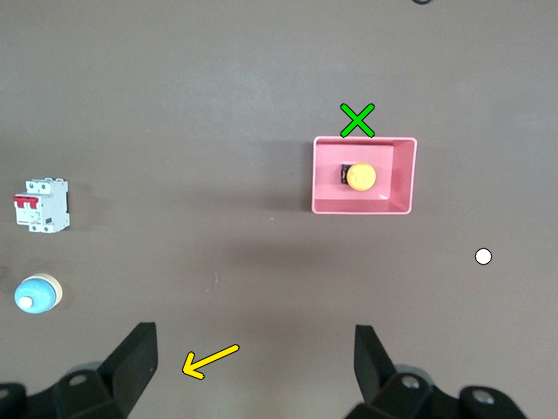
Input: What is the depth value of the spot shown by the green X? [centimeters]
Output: It's 52.8 centimeters away.
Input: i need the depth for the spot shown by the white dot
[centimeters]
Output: Estimated at 57.9 centimeters.
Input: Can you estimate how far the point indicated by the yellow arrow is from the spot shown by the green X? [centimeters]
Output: Around 52.9 centimeters.
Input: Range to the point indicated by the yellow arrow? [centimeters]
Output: It's roughly 61.0 centimeters from the lens.
